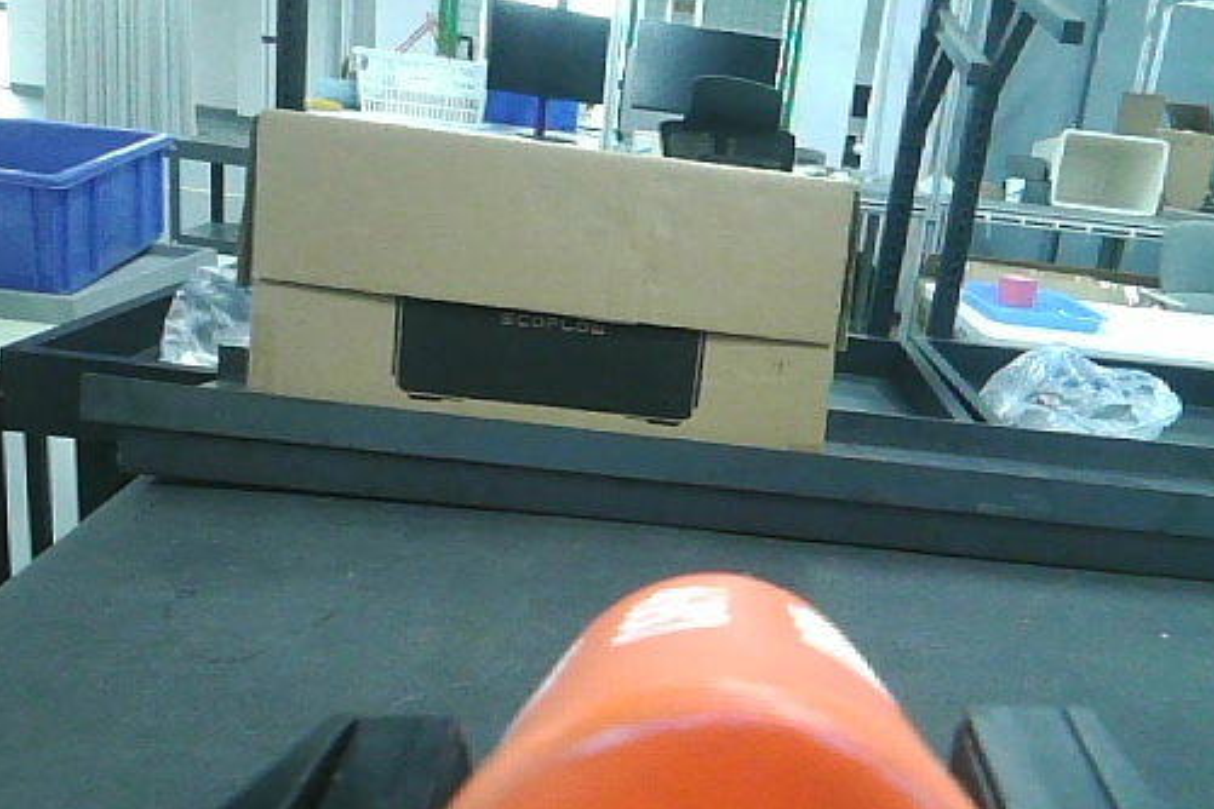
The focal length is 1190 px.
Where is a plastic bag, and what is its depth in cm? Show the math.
Position in the image: (1052, 391)
Endpoints: (986, 381), (1179, 399)
Size in pixels = √((1179 − 986)² + (399 − 381)²) = 194 px
Real size ≈ 26.2 cm
Distance from the camera = focal length × real size ÷ size in pixels = 1190 × 26.2 ÷ 194 = 160.7 cm
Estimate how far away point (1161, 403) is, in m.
1.64
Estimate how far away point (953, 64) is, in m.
1.56
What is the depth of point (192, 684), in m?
0.67
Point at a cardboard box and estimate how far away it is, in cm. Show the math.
Position in the image: (451, 272)
Endpoints: (256, 250), (839, 313)
Size in pixels = √((839 − 256)² + (313 − 250)²) = 586 px
Real size ≈ 44.6 cm
Distance from the camera = focal length × real size ÷ size in pixels = 1190 × 44.6 ÷ 586 = 90.6 cm
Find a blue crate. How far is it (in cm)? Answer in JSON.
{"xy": [52, 204], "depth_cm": 138.4}
